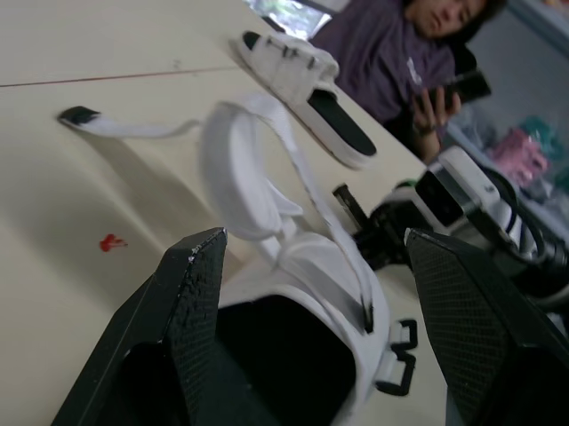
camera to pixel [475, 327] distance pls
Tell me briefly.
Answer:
The distance from the camera to pixel [475, 327] is 2.7 in.
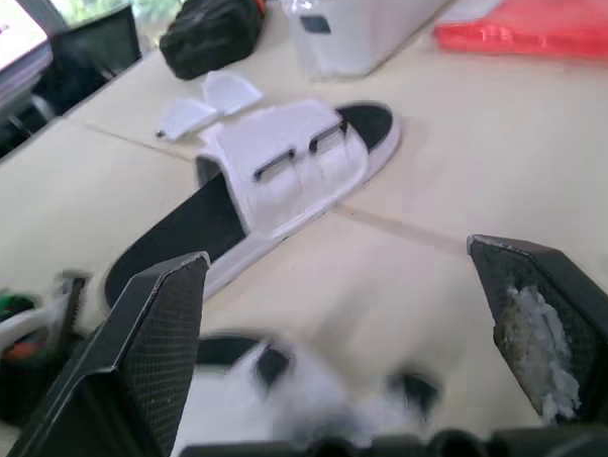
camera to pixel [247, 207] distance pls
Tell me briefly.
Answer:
The distance from the camera to pixel [247, 207] is 10.5 in.
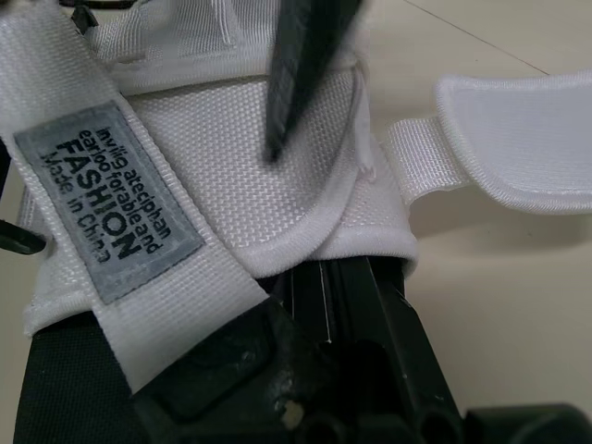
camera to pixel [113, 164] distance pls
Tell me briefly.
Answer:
The distance from the camera to pixel [113, 164] is 2.6 in.
